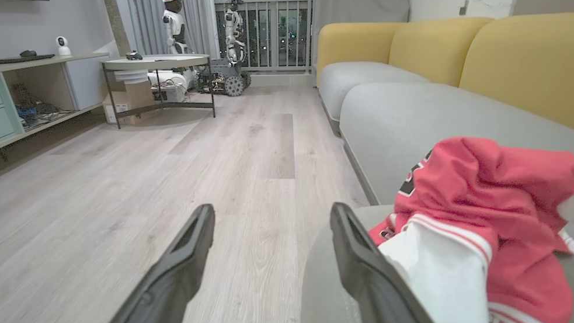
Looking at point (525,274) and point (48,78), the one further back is point (48,78).
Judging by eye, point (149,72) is 8.6 feet from the camera.
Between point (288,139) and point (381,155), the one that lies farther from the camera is point (288,139).
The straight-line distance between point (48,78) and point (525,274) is 8.0 feet.
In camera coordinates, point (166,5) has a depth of 9.4 feet.
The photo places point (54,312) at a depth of 2.3 feet.
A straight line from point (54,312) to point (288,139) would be 4.6 feet long.
